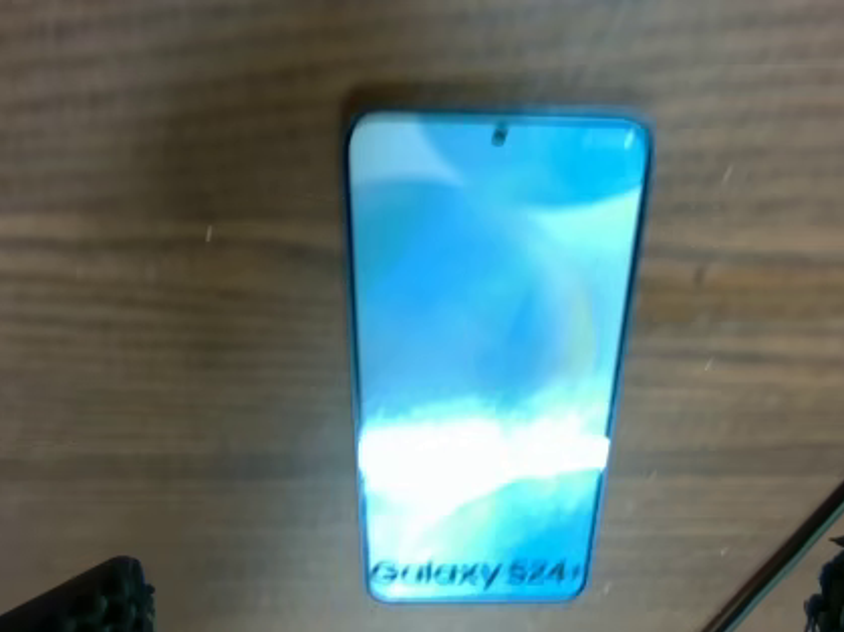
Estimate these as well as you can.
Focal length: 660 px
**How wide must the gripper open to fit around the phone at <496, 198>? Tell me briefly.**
It's about 7.4 cm across.

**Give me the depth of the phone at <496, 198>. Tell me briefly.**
That's 16.2 cm.

